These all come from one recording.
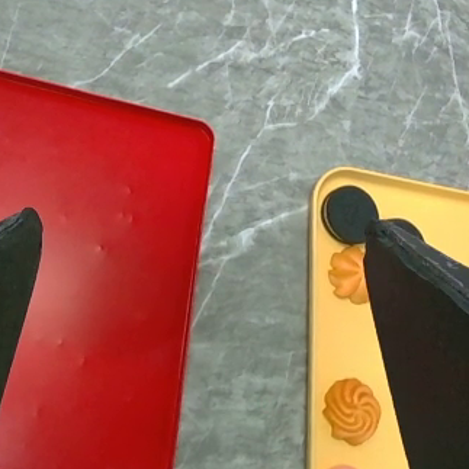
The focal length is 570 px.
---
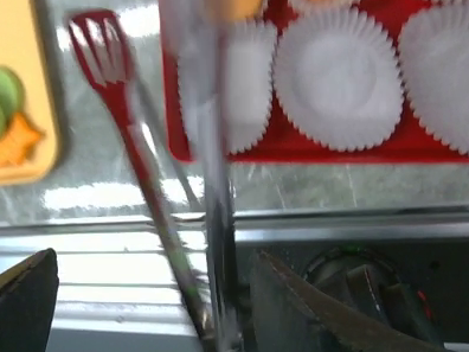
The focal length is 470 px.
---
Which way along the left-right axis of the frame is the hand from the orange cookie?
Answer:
Right
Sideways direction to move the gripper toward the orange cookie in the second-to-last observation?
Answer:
Right
